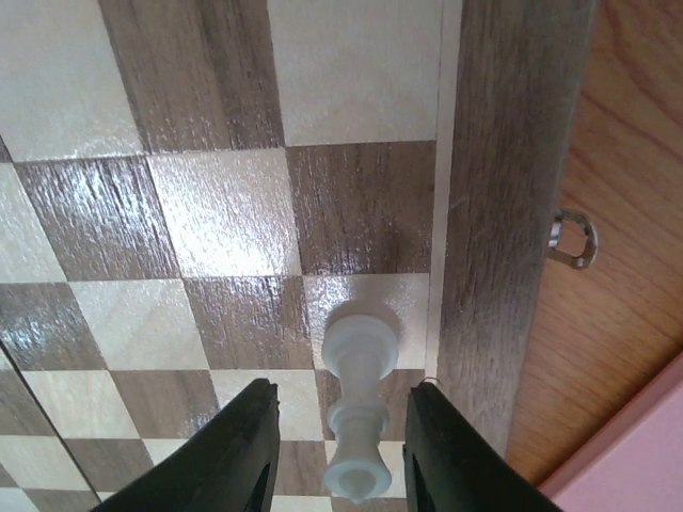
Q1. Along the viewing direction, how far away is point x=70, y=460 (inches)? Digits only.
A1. 5.6

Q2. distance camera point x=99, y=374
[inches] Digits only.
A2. 4.7

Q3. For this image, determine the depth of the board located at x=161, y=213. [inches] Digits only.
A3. 3.6

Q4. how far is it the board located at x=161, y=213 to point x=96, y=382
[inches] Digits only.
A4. 2.5

